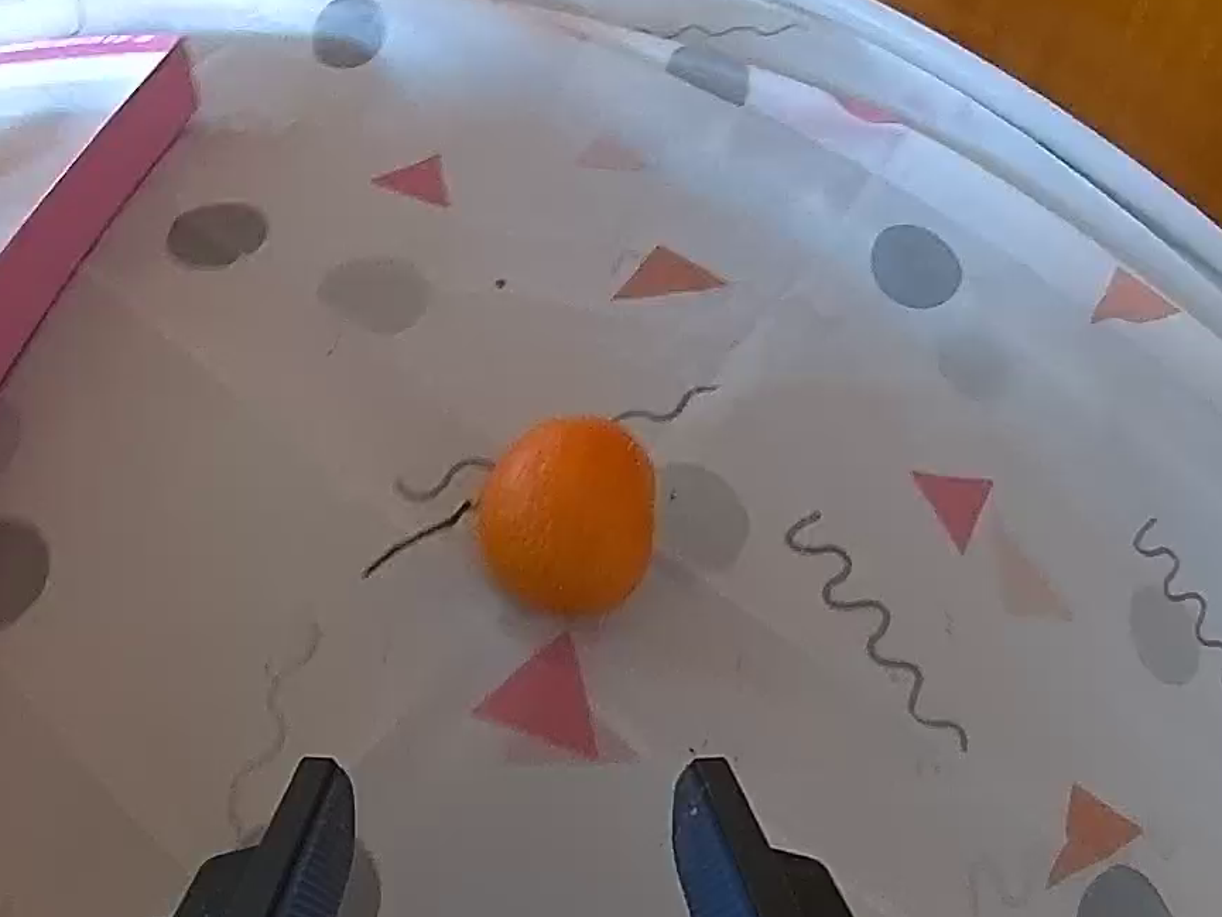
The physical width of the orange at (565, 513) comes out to 36 mm.
